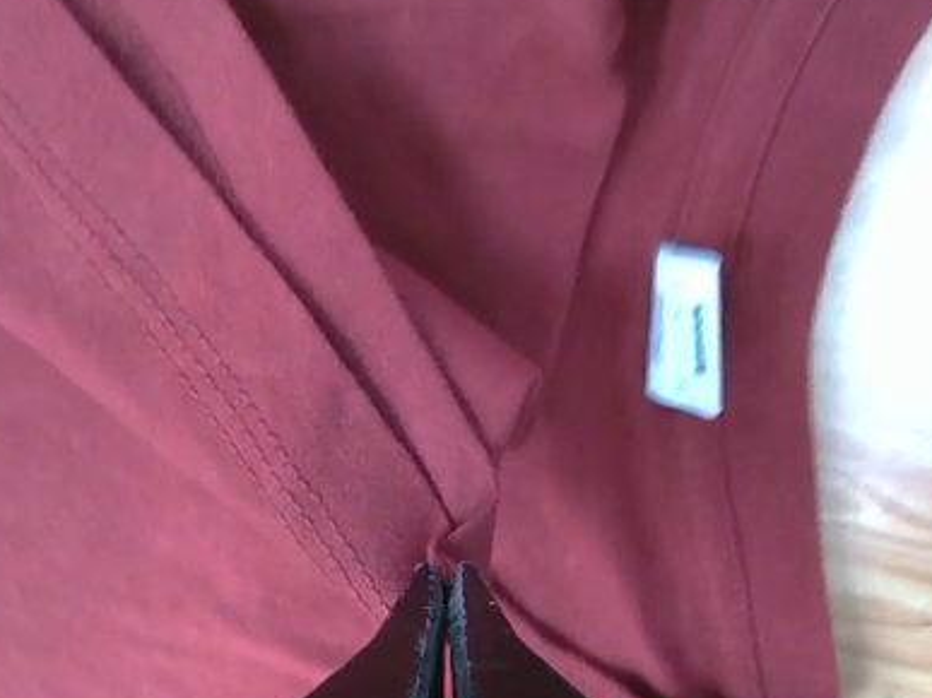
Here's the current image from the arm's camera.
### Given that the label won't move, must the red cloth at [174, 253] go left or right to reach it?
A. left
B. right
B.

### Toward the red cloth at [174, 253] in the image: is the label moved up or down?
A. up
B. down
A.

